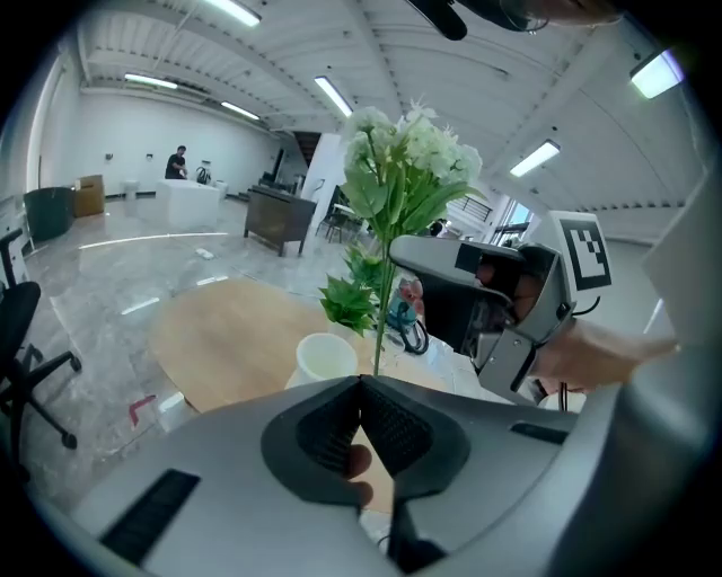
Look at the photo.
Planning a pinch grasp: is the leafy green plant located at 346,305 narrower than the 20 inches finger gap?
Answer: Yes
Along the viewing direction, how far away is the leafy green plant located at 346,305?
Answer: 18.4 inches
